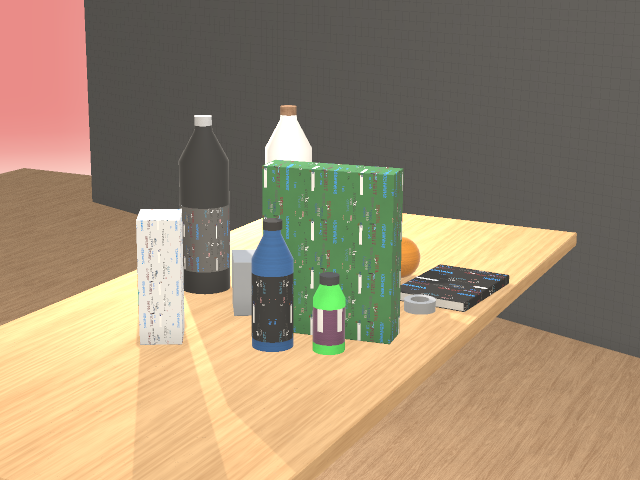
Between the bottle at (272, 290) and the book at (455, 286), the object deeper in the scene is the book.
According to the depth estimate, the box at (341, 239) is 1.76 m from the camera.
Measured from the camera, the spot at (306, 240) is 1.78 m away.
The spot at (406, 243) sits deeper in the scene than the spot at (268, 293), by 0.39 m.
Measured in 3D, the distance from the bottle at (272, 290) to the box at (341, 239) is 0.14 m.
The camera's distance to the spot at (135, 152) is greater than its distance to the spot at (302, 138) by 4.41 m.
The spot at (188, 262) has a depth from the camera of 2.02 m.
